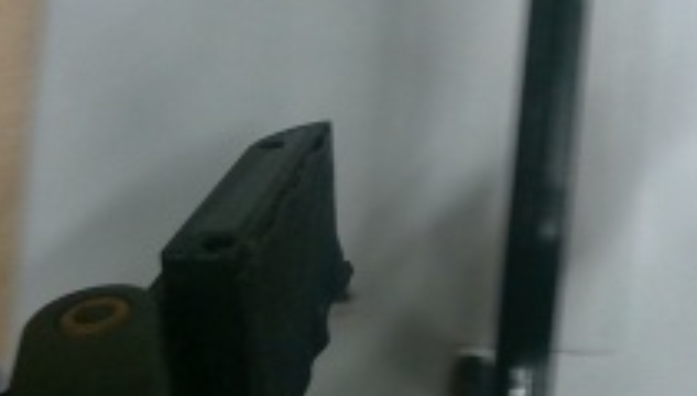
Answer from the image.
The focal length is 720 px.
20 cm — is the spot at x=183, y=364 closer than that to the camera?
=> yes
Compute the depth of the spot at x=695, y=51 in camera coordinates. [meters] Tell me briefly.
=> The distance from the camera to the spot at x=695, y=51 is 0.136 m.
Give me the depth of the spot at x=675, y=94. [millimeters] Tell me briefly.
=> The distance between the lens and the spot at x=675, y=94 is 137 mm.
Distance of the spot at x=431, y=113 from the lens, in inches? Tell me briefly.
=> Measured from the camera, the spot at x=431, y=113 is 5.5 in away.
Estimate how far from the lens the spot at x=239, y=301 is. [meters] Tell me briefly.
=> From where the picture was taken, the spot at x=239, y=301 is about 0.073 m away.
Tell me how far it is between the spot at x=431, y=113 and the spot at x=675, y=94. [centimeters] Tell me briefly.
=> The estimated distance from the spot at x=675, y=94 to the spot at x=431, y=113 is 5.0 cm.
